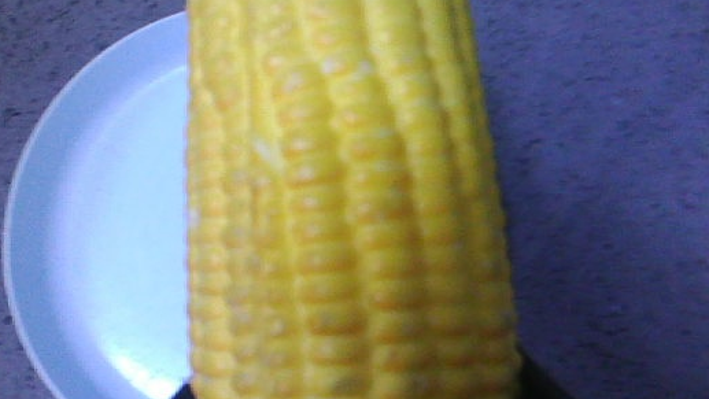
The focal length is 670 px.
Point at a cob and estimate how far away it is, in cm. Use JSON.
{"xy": [355, 357], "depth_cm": 7.7}
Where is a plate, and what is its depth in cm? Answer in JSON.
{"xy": [93, 244], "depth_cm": 27.7}
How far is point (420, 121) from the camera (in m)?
0.082
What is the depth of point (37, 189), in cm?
27.4
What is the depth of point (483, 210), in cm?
8.6
